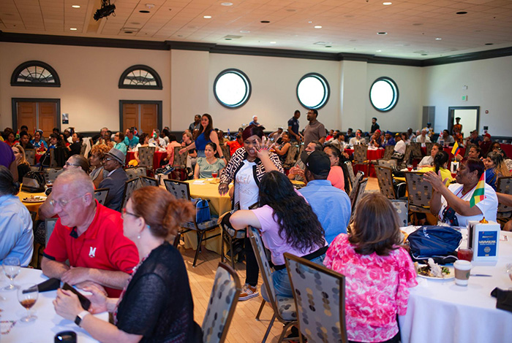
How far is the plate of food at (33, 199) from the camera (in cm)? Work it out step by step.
Opposite edges: (22, 199), (46, 198)
Physical span ≈ 24.6 cm
Apparent span = sqrt((46 - 22)^2 + (199 - 198)^2) = 24 px
Focal length ≈ 460 px
Distance = focal length * physical span / apparent span = 460 * 24.6 / 24 = 471.5 cm
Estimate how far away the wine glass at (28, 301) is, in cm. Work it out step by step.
Opposite edges: (27, 287), (32, 321)
Physical span ≈ 14.6 cm
Apparent span = sqrt((32 - 27)^2 + (321 - 287)^2) = 34 px
Distance = focal length * physical span / apparent span = 460 * 14.6 / 34 = 197.5 cm
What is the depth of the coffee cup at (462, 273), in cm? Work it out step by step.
Opposite edges: (462, 259), (462, 286)
Physical span ≈ 14.1 cm
Apparent span = 286 - 259 = 27 px
Distance = focal length * physical span / apparent span = 460 * 14.1 / 27 = 240.2 cm
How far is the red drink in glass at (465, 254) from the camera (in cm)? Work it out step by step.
Opposite edges: (457, 255), (473, 255)
Physical span ≈ 9.6 cm
Apparent span = 473 - 457 = 16 px
Distance = focal length * physical span / apparent span = 460 * 9.6 / 16 = 276.0 cm
